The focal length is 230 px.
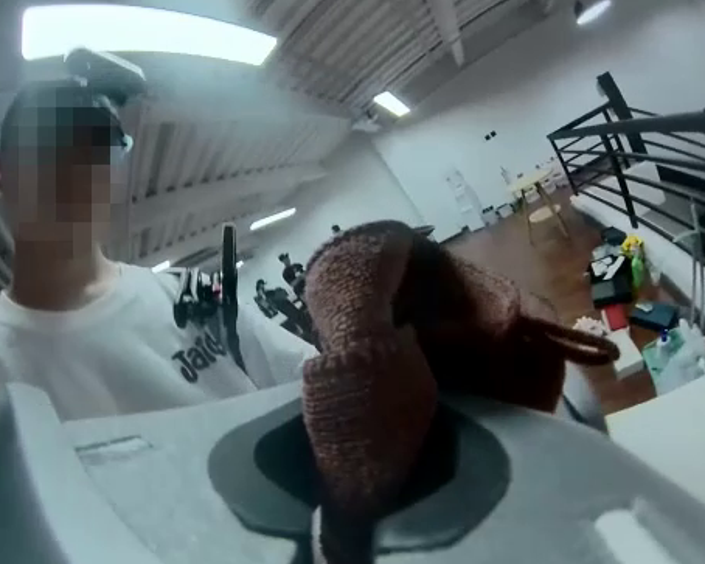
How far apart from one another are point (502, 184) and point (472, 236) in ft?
3.778

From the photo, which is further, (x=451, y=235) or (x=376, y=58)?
(x=451, y=235)

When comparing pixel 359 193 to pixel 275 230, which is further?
pixel 275 230

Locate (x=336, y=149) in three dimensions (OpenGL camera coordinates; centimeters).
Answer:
(-38.1, 283.6, -460.7)

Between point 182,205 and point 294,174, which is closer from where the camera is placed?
point 182,205

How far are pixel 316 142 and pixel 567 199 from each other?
4275 millimetres

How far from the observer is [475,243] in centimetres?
355.7

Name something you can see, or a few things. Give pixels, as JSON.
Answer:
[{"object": "brown cloth", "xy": [379, 355]}]

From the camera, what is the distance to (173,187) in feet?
8.171

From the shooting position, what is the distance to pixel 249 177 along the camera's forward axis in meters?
3.477

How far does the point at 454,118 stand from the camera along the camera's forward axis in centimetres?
338.9

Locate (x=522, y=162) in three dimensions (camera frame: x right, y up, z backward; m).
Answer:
(2.991, 2.068, -3.231)

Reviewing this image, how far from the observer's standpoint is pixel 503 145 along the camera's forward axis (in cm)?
324.7

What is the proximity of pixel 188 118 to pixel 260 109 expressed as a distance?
2.134 ft

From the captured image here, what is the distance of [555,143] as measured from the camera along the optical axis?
2.029 meters

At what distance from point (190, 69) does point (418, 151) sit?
151.08 inches

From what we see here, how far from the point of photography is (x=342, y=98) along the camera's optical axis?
110.50 inches

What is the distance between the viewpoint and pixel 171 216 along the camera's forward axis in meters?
2.556
